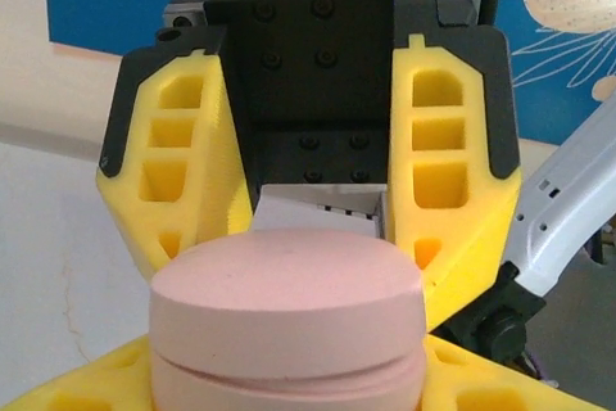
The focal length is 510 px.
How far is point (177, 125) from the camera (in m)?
0.118
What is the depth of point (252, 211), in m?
0.162
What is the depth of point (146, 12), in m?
0.650
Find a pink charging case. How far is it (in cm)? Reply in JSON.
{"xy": [289, 330], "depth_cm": 5.9}
